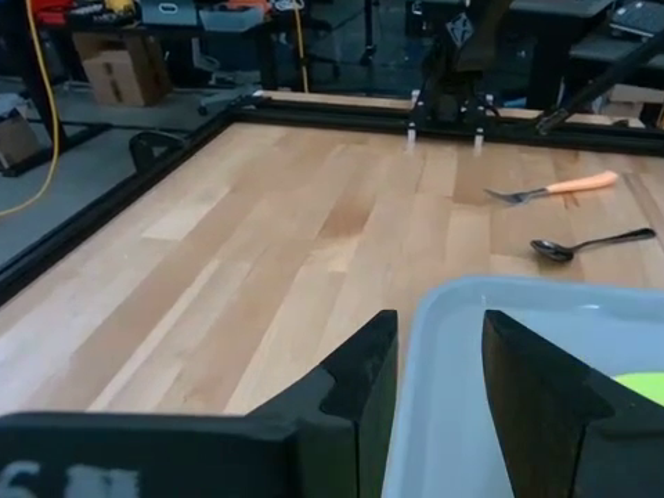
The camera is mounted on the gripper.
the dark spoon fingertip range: 39.8 centimetres.
